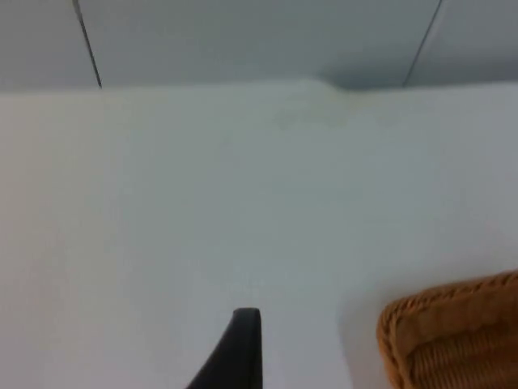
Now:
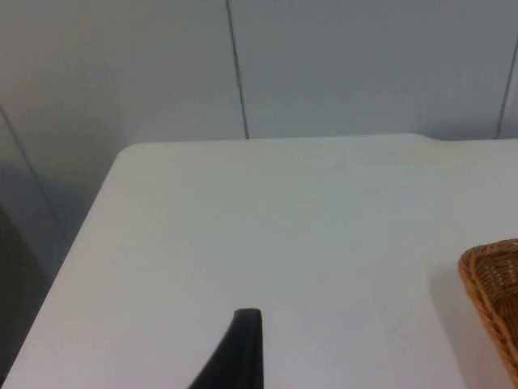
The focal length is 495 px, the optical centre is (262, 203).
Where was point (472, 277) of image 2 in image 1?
[391, 352]
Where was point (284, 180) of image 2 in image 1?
[160, 177]
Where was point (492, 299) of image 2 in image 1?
[406, 355]
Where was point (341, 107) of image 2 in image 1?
[225, 68]
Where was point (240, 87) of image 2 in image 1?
[87, 45]
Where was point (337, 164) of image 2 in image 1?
[224, 148]
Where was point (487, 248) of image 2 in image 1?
[408, 304]
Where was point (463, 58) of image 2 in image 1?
[372, 15]
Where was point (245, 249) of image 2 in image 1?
[119, 298]
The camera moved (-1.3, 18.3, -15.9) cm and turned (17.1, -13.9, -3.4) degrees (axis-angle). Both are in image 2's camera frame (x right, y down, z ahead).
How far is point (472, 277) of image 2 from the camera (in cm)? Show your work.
Same point in image 1: (391, 352)
Lens distortion: small
Corrected for the turn = (391, 352) rotated by (-17.1, 13.9, 3.4) degrees = (550, 579)
Disparity in y = 579 − 277 = 302 px
Pixels from centre = 579 − 203 = 376 px
Depth = (focal length × move down − pixels from centre × move ahead) / disparity = (495 × 18.3 − 376 × (-15.9)) / 302 = (9058.5 − (-5978.4)) / 302 = 15036.9 / 302 = 49.8 cm
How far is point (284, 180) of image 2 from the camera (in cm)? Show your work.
Same point in image 1: (160, 177)
Lens distortion: small
Corrected for the turn = (160, 177) rotated by (-17.1, 13.9, 3.4) degrees = (278, 324)
Disparity in y = 324 − 180 = 144 px
Pixels from centre = 324 − 203 = 121 px
Depth = (focal length × move down − pixels from centre × move ahead) / disparity = (495 × 18.3 − 121 × (-15.9)) / 144 = (9058.5 − (-1923.9)) / 144 = 10982.4 / 144 = 76.3 cm
